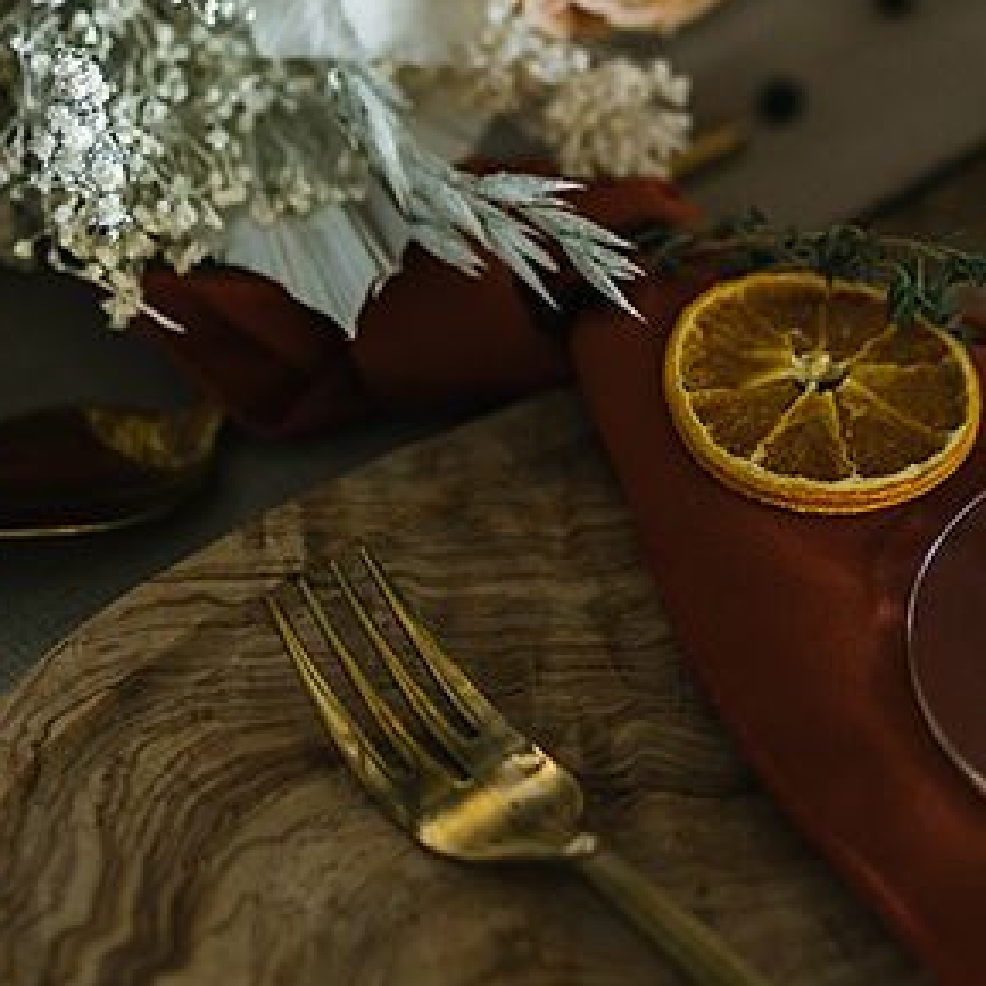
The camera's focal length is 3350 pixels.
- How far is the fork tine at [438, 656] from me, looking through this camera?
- 50.8 cm.
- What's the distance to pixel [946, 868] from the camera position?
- 46.6 cm.
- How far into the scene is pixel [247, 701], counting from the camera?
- 51.1 cm.
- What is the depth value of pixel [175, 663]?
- 51.7 cm.
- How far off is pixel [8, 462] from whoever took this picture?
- 57.5 cm.
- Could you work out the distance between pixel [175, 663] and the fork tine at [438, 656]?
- 4.1 cm.
